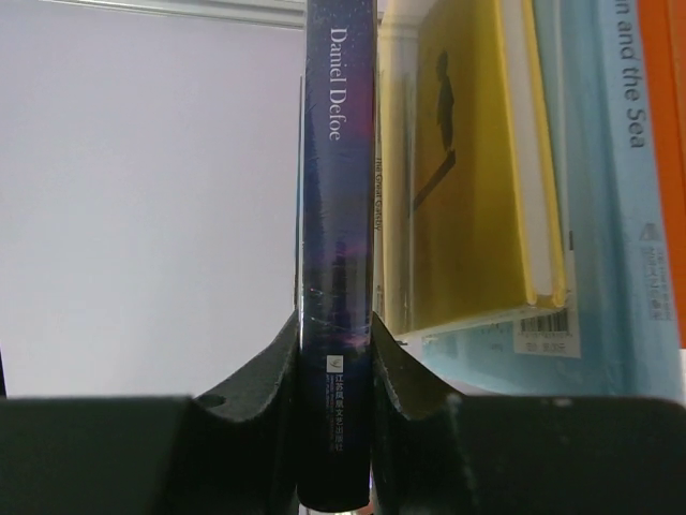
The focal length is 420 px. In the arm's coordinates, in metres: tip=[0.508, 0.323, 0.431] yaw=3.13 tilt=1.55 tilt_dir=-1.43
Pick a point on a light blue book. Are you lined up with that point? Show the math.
Light blue book: pixel (611, 343)
Going straight down, the gripper lands at: (446, 323)
Gap right in the picture ≈ 0.055 m
Gap up in the picture ≈ -0.027 m
Picture right, in the arm's axes = (cos(yaw), sin(yaw)) = (cos(3.13), sin(3.13)) = (-1.000, 0.012)
Picture up, in the arm's axes = (-sin(yaw), cos(yaw)) = (-0.012, -1.000)
Move = gap right × picture right + gap up × picture up = 0.055 × (-1.000, 0.012) + (-0.027) × (-0.012, -1.000) = (-0.055, 0.028) m
New position = tip + move = (0.508, 0.323) + (-0.055, 0.028) = (0.453, 0.351) m
Length of the move = √((-0.055)² + 0.028²) = 0.062 m
Lined up (within 0.02 m)? 0.062 ≥ 0.02, so no
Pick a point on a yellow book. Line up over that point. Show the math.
Yellow book: pixel (485, 252)
Going straight down, the gripper lands at: (446, 323)
Gap right in the picture ≈ 0.036 m
Gap up in the picture ≈ 0.007 m
Picture right, in the arm's axes = (cos(yaw), sin(yaw)) = (cos(3.13), sin(3.13)) = (-1.000, 0.012)
Picture up, in the arm's axes = (-sin(yaw), cos(yaw)) = (-0.012, -1.000)
Move = gap right × picture right + gap up × picture up = 0.036 × (-1.000, 0.012) + 0.007 × (-0.012, -1.000) = (-0.036, -0.007) m
New position = tip + move = (0.508, 0.323) + (-0.036, -0.007) = (0.472, 0.316) m
Length of the move = √((-0.036)² + (-0.007)²) = 0.037 m
Lined up already (within 0.02 m)? 0.037 ≥ 0.02, so no
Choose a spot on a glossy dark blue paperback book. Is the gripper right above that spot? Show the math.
Glossy dark blue paperback book: pixel (337, 195)
Going straight down, the gripper lands at: (446, 323)
Gap right in the picture ≈ 0.055 m, ignoring height (the point only appears left of the landing spot because of the viewpoint)
Gap up in the picture ≈ 0.009 m
Picture right, in the arm's axes = (cos(yaw), sin(yaw)) = (cos(3.13), sin(3.13)) = (-1.000, 0.012)
Picture up, in the arm's axes = (-sin(yaw), cos(yaw)) = (-0.012, -1.000)
Move = gap right × picture right + gap up × picture up = 0.055 × (-1.000, 0.012) + 0.009 × (-0.012, -1.000) = (-0.055, -0.008) m
New position = tip + move = (0.508, 0.323) + (-0.055, -0.008) = (0.453, 0.315) m
Length of the move = √((-0.055)² + (-0.008)²) = 0.056 m
Lined up (within 0.02 m)? 0.056 ≥ 0.02, so no
